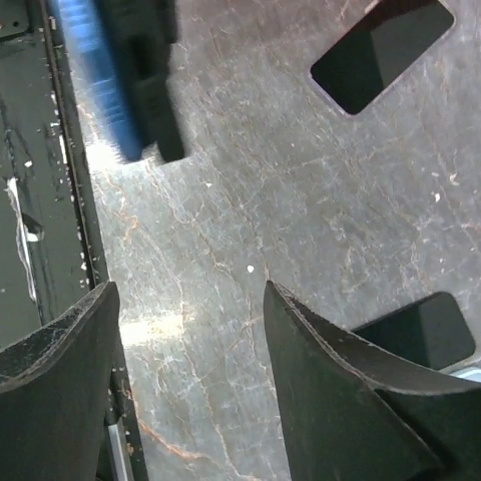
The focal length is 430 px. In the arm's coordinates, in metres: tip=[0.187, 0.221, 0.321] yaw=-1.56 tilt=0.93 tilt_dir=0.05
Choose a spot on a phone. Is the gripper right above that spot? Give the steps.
Phone: at (403, 25)
Going straight down, the gripper lands at: (211, 271)
Error right in the picture: about 0.201 m
Error up in the picture: about 0.252 m
Picture right, in the arm's axes = (cos(yaw), sin(yaw)) = (cos(-1.56), sin(-1.56)) = (0.011, -1.000)
Picture up, in the arm's axes = (-sin(yaw), cos(yaw)) = (1.000, 0.011)
Move = error right * picture right + error up * picture up = 0.201 * (0.011, -1.000) + 0.252 * (1.000, 0.011) = (0.254, -0.198) m
Goal = tip + move = (0.187, 0.221) + (0.254, -0.198) = (0.441, 0.023) m
Length of the move = sqrt(0.254^2 + (-0.198)^2) = 0.322 m
Lined up (within 0.02 m)? 0.322 >= 0.02, so no
